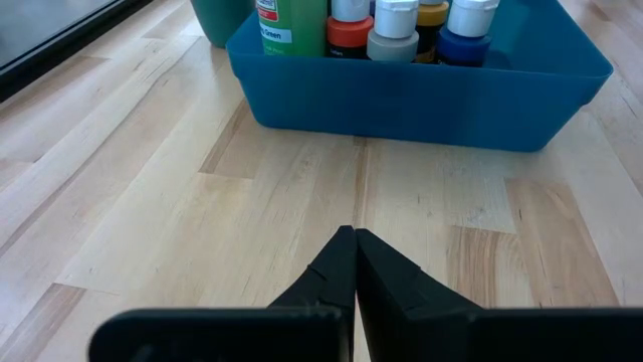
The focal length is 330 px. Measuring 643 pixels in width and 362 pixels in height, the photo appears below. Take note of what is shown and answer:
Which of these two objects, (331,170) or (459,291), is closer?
(459,291)

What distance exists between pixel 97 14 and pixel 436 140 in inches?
17.91

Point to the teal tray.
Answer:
(423, 96)

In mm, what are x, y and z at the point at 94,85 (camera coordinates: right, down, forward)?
(-234, -99, 328)

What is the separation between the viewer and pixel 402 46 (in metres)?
0.207

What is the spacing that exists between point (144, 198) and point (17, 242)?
0.077 m

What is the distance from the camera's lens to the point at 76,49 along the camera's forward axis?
38.2cm

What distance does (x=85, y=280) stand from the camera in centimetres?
18.7

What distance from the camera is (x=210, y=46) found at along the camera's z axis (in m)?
0.379

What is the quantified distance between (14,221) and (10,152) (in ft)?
0.277

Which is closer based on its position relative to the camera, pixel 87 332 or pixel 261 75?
pixel 87 332

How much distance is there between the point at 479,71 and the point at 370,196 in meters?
0.104

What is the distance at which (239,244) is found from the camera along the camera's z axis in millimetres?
200

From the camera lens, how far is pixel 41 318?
0.173 metres

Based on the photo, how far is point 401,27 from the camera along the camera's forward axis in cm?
19.9

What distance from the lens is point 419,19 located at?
0.733 ft

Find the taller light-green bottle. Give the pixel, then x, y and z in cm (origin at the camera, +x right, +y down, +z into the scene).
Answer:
[291, 23], at (-2.1, -10.4, 21.1)

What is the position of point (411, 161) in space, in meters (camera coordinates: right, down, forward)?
(0.065, -0.017, 0.245)
